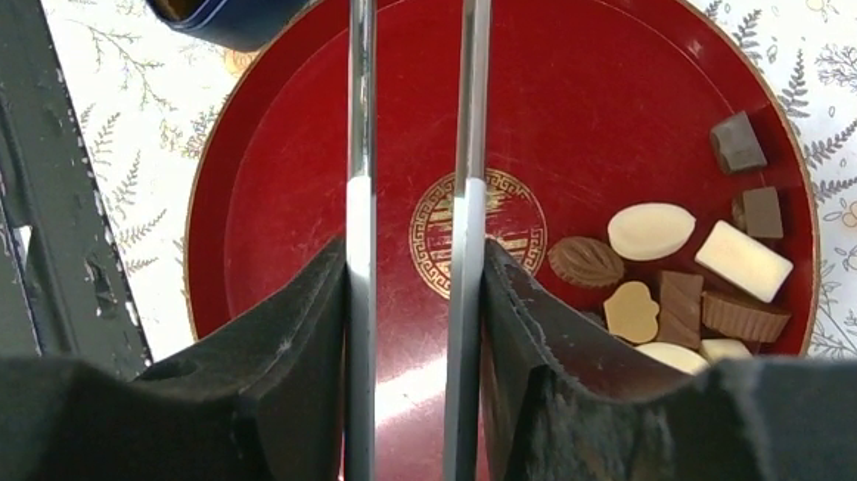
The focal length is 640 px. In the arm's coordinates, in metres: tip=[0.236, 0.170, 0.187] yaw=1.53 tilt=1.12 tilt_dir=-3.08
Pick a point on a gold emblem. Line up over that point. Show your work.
Gold emblem: at (515, 213)
Where the gripper would land: (492, 294)
Error right in the image ≈ 0.013 m
Error up in the image ≈ 0.041 m
Image right, in the arm's axes = (cos(yaw), sin(yaw)) = (cos(1.53), sin(1.53)) = (0.041, 0.999)
Image up, in the arm's axes = (-sin(yaw), cos(yaw)) = (-0.999, 0.041)
Move = error right × image right + error up × image up = 0.013 × (0.041, 0.999) + 0.041 × (-0.999, 0.041) = (-0.040, 0.015) m
New position = tip + move = (0.236, 0.170) + (-0.040, 0.015) = (0.196, 0.185) m
Distance to move = √((-0.040)² + 0.015²) = 0.043 m
Lined up already (within 0.02 m)? 0.043 ≥ 0.02, so no
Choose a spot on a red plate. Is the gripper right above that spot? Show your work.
Red plate: at (618, 73)
Where the gripper would land: (492, 294)
Error right in the image ≈ 0.069 m
Error up in the image ≈ 0.111 m
Image right, in the arm's axes = (cos(yaw), sin(yaw)) = (cos(1.53), sin(1.53)) = (0.041, 0.999)
Image up, in the arm's axes = (-sin(yaw), cos(yaw)) = (-0.999, 0.041)
Move = error right × image right + error up × image up = 0.069 × (0.041, 0.999) + 0.111 × (-0.999, 0.041) = (-0.108, 0.073) m
New position = tip + move = (0.236, 0.170) + (-0.108, 0.073) = (0.128, 0.243) m
Distance to move = √((-0.108)² + 0.073²) = 0.130 m
Lined up (within 0.02 m)? 0.130 ≥ 0.02, so no
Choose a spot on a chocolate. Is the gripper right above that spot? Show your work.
Chocolate: at (736, 145)
Where the gripper would land: (492, 294)
Error right in the image ≈ 0.114 m
Error up in the image ≈ 0.064 m
Image right, in the arm's axes = (cos(yaw), sin(yaw)) = (cos(1.53), sin(1.53)) = (0.041, 0.999)
Image up, in the arm's axes = (-sin(yaw), cos(yaw)) = (-0.999, 0.041)
Move = error right × image right + error up × image up = 0.114 × (0.041, 0.999) + 0.064 × (-0.999, 0.041) = (-0.059, 0.117) m
New position = tip + move = (0.236, 0.170) + (-0.059, 0.117) = (0.177, 0.287) m
Distance to move = √((-0.059)² + 0.117²) = 0.131 m
Lined up (within 0.02 m)? 0.131 ≥ 0.02, so no
